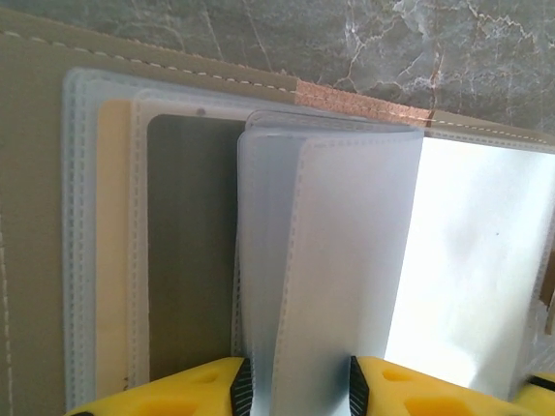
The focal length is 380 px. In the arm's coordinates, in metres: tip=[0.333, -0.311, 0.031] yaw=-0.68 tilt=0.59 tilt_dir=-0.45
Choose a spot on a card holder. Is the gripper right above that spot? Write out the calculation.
Card holder: pixel (27, 194)
Where the gripper would land: (298, 373)
Error right in the picture ≈ -0.047 m
Error up in the picture ≈ 0.048 m
Picture right, in the arm's axes = (cos(yaw), sin(yaw)) = (cos(-0.68), sin(-0.68)) = (0.778, -0.629)
Picture up, in the arm's axes = (-sin(yaw), cos(yaw)) = (0.629, 0.778)
Move = error right * picture right + error up * picture up = -0.047 * (0.778, -0.629) + 0.048 * (0.629, 0.778) = (-0.006, 0.067) m
New position = tip + move = (0.333, -0.311) + (-0.006, 0.067) = (0.327, -0.244) m
Distance to move = sqrt((-0.006)^2 + 0.067^2) = 0.067 m
Lined up (within 0.02 m)? 0.067 >= 0.02, so no
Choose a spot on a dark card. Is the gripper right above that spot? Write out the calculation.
Dark card: pixel (187, 252)
Where the gripper would land: (298, 373)
Error right in the picture ≈ -0.019 m
Error up in the picture ≈ 0.032 m
Picture right, in the arm's axes = (cos(yaw), sin(yaw)) = (cos(-0.68), sin(-0.68)) = (0.778, -0.629)
Picture up, in the arm's axes = (-sin(yaw), cos(yaw)) = (0.629, 0.778)
Move = error right * picture right + error up * picture up = -0.019 * (0.778, -0.629) + 0.032 * (0.629, 0.778) = (0.005, 0.037) m
New position = tip + move = (0.333, -0.311) + (0.005, 0.037) = (0.338, -0.274) m
Distance to move = sqrt(0.005^2 + 0.037^2) = 0.037 m
Lined up (within 0.02 m)? 0.037 >= 0.02, so no
